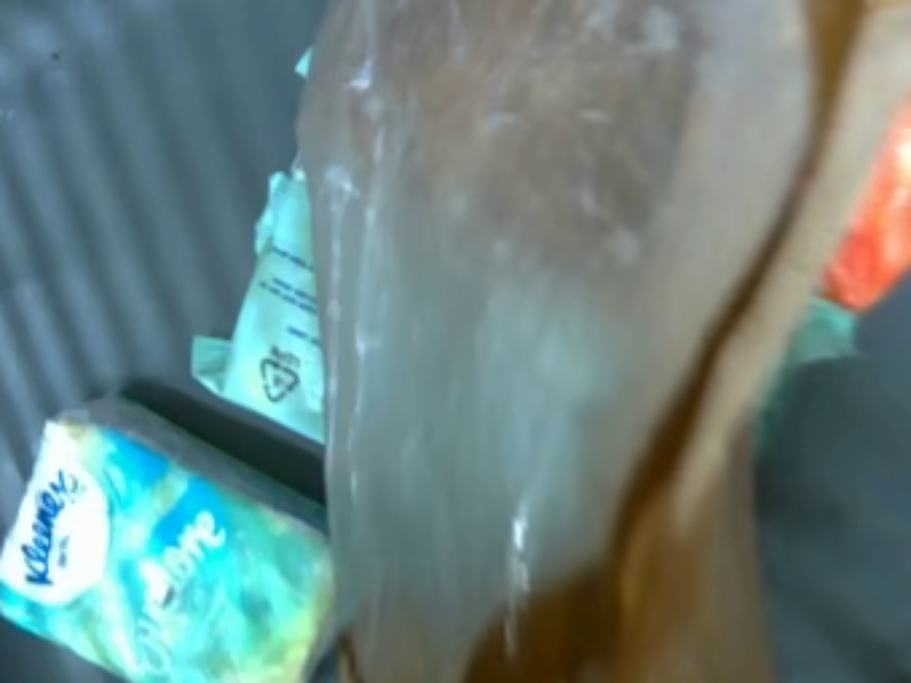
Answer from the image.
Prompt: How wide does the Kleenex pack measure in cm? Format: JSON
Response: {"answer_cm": 7.3}

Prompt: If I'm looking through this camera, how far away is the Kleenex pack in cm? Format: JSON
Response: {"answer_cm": 18.8}

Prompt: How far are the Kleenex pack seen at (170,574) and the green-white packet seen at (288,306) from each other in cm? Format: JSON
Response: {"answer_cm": 6.3}

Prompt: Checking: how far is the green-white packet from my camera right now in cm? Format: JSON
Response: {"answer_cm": 18.0}

